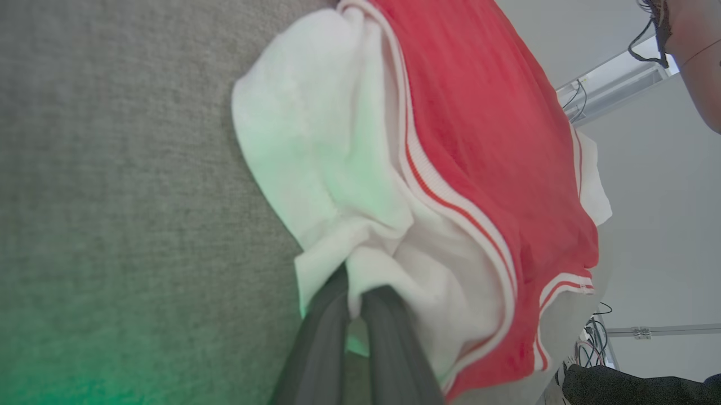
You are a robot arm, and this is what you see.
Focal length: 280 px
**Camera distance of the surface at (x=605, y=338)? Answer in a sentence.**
It's 102.6 centimeters away.

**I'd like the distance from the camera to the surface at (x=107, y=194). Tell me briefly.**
About 6.0 centimeters.

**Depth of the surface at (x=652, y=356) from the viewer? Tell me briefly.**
93.5 centimeters or so.

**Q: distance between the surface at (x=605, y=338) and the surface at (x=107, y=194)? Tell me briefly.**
Approximately 151.9 centimeters.

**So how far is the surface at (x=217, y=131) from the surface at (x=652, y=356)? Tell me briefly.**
About 154.3 centimeters, straight-line.

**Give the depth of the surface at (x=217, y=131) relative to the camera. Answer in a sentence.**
It's 8.0 centimeters away.

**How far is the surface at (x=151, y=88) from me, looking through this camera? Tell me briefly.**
About 6.8 centimeters.

